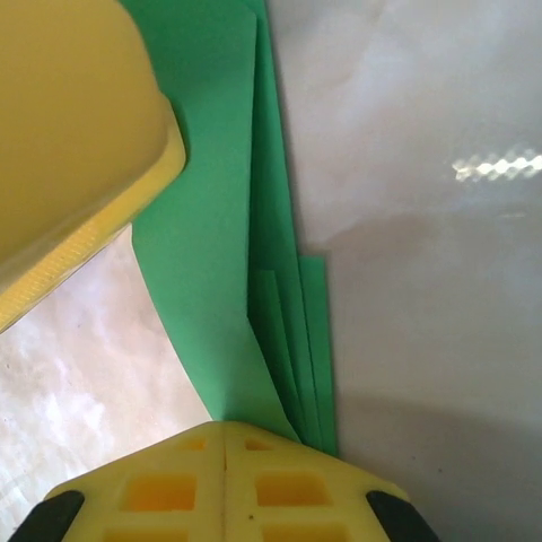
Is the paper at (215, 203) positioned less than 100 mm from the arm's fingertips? Yes.
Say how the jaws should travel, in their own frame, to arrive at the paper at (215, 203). Left 3 mm, then up 50 mm, then forward 7 mm.
